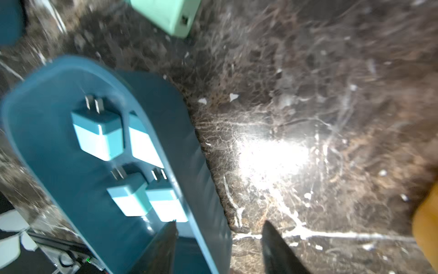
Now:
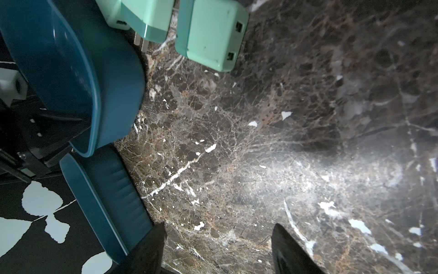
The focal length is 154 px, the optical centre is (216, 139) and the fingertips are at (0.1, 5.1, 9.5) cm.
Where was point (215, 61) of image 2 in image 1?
[166, 20]
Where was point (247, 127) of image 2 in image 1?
[197, 104]
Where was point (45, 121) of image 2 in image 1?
out of view
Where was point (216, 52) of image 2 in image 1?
[168, 9]
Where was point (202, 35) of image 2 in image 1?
out of view
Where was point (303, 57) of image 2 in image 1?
[254, 43]
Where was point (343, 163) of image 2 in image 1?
[272, 145]
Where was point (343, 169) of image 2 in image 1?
[271, 150]
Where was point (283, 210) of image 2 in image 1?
[222, 183]
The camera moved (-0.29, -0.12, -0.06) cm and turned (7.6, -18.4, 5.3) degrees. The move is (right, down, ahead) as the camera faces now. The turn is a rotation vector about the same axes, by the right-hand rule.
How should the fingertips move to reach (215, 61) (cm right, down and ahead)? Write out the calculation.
In image 1: (166, 20)
Lens distortion: small
Without the rotation = (166, 20) rotated by (-7.6, 18.4, -5.3) degrees = (211, 57)
Disparity in x = 211 - 215 = -4 px, too small to triangulate
Depth by eye ≈ 11.3 cm
Right of the camera ≈ -0.1 cm
Down from the camera ≈ -5.3 cm
Offset = (right, down, depth) - fingertips = (-0.1, -5.3, 11.3) - (0.1, 5.1, 9.5) = (-0.2, -10.4, 1.8) cm
Between the fingers? no
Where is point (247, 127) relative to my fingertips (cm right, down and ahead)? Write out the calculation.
In image 1: (197, 104)
Lens distortion: small
Without the rotation = (197, 104) rotated by (-7.6, 18.4, -5.3) degrees = (245, 124)
Disparity in y = 124 - 127 = -3 px, too small to triangulate
Depth by eye ≈ 14.5 cm
Right of the camera = (x - centre x) × depth / focal length = (247 - 216) × 14.5 / 154 = 2.9 cm
Down from the camera = (y - centre y) × depth / focal length = (127 - 139) × 14.5 / 154 = -1.1 cm
Offset = (right, down, depth) - fingertips = (2.9, -1.1, 14.5) - (0.1, 5.1, 9.5) = (2.8, -6.2, 5.0) cm
Between the fingers? no
